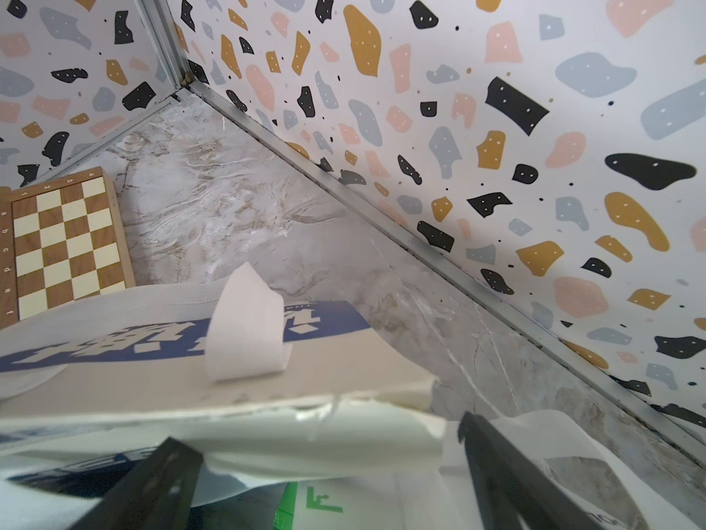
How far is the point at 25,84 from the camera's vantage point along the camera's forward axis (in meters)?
0.376

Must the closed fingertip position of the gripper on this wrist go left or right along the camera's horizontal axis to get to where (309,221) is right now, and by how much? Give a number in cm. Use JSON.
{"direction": "left", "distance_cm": 5.8}

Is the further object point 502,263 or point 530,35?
point 502,263

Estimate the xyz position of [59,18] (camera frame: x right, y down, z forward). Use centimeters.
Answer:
(-39.2, -30.6, 36.9)

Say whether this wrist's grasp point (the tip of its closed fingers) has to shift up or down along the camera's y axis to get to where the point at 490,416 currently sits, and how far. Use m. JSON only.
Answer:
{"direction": "down", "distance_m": 0.108}

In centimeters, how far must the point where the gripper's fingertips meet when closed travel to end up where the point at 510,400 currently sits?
33.1

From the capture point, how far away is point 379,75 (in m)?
0.317

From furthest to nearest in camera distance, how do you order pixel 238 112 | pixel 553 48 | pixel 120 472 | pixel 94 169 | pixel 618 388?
pixel 238 112, pixel 618 388, pixel 94 169, pixel 553 48, pixel 120 472

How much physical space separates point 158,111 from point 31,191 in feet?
0.695

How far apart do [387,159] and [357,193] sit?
0.092 meters

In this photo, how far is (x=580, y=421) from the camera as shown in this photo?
1.162 feet

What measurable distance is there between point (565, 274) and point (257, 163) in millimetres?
428

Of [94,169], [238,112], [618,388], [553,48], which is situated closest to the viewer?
[553,48]

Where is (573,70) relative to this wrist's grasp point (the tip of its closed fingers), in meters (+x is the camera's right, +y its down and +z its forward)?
(0.166, -0.184, 0.131)

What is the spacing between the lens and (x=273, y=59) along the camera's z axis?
38.7cm

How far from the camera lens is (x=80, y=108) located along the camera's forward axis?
43.9cm

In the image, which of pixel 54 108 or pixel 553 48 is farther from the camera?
pixel 54 108

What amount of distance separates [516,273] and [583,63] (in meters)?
0.224

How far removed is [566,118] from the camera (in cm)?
24.8

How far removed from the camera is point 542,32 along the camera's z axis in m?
0.222

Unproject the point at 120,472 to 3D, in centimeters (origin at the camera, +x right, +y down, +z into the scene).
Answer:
(-7.6, 6.3, 9.3)

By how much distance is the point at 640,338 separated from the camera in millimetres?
342

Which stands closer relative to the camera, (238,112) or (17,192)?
(17,192)

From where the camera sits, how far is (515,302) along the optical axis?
1.381ft

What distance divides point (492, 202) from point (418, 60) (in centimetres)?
16.0

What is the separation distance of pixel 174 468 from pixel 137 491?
0.040ft

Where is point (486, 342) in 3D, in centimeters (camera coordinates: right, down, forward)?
(16.3, 8.9, 37.9)
